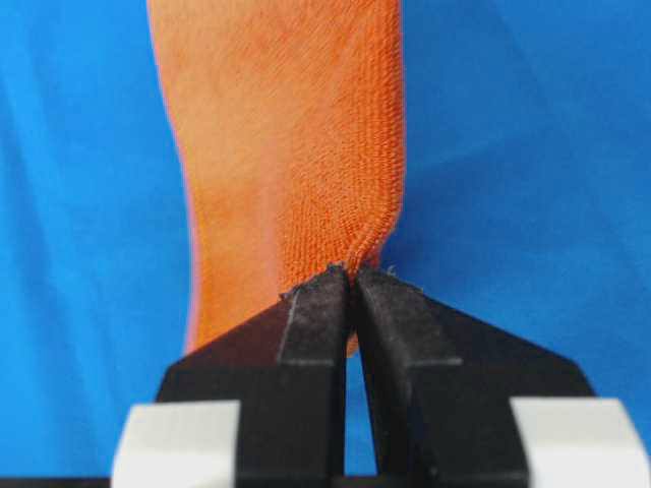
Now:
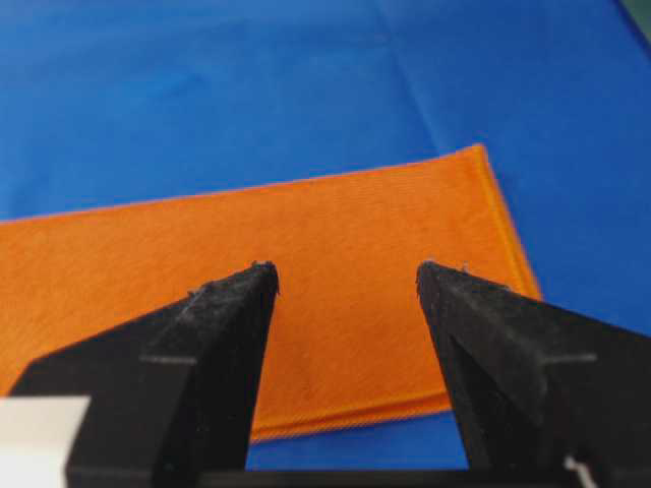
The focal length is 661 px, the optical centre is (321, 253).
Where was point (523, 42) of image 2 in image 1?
out of view
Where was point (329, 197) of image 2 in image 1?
out of view
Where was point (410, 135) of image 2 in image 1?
out of view
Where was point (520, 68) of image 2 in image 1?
out of view
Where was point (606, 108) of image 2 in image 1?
out of view
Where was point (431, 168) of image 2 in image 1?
out of view
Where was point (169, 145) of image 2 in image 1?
out of view
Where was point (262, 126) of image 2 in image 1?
out of view
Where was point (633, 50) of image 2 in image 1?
out of view
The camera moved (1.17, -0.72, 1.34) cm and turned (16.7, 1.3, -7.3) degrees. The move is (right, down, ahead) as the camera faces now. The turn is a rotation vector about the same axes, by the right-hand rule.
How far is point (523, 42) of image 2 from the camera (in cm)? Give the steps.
Match in image 1: out of view, so can't triangulate
Depth by eye ≈ 47.2 cm
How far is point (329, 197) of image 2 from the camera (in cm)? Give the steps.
Match in image 1: out of view, so can't triangulate
Depth by eye ≈ 38.7 cm
